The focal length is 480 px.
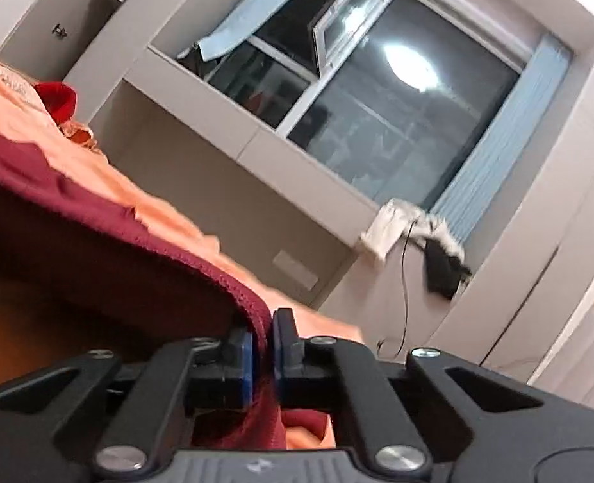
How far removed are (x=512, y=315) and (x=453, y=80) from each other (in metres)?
1.651

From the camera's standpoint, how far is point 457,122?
2.908 meters

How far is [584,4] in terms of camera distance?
1999 millimetres

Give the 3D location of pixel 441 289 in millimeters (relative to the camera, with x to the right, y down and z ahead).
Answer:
(625, 212, 1979)

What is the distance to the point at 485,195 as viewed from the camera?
245.8 centimetres

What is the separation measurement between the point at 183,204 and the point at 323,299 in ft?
3.268

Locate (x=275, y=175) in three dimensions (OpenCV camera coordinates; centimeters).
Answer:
(-9.1, -28.6, 204.9)

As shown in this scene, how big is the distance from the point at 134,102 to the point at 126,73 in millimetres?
246

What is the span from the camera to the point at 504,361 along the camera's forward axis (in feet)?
6.505

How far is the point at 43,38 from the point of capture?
2.050 metres

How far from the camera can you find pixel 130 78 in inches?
81.52

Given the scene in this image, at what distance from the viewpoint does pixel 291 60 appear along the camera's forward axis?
2.702 m

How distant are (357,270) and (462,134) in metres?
1.461

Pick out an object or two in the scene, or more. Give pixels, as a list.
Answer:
- maroon garment [32,171]

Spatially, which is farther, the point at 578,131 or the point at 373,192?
the point at 373,192

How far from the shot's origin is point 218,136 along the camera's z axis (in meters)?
2.057

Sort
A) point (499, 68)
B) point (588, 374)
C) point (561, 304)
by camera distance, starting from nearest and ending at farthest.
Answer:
point (588, 374) < point (561, 304) < point (499, 68)
